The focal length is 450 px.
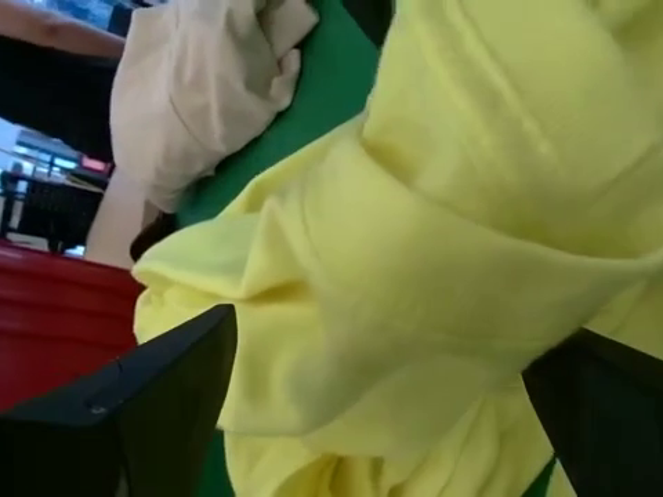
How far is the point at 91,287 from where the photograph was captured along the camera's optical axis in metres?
0.454

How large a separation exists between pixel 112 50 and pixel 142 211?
44.23 inches

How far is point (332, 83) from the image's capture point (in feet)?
1.079

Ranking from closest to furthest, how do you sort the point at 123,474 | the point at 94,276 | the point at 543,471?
the point at 123,474 < the point at 543,471 < the point at 94,276

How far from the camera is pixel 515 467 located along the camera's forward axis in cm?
14.5

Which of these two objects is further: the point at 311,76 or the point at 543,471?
the point at 311,76

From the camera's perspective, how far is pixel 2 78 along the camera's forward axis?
1.420 m

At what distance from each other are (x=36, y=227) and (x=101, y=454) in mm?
2811

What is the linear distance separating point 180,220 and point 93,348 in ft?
0.664

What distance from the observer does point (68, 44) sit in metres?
1.447

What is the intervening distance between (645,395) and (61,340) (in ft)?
1.471

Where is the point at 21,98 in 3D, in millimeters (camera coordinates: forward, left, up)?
(1468, 1033, 499)

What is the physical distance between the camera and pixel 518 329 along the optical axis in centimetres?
8.7

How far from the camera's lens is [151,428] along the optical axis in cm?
6.7

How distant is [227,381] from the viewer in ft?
0.319

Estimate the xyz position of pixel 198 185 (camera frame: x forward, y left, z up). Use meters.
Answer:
(0.539, 0.161, 0.076)

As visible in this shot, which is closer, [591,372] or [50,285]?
[591,372]

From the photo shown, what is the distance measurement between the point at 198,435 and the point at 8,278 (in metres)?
0.424

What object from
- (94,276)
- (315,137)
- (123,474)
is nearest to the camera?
(123,474)

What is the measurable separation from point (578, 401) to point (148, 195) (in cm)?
49.9

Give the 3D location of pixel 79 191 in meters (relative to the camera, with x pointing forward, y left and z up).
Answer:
(2.308, 1.316, 0.299)

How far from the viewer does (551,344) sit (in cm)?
8.9
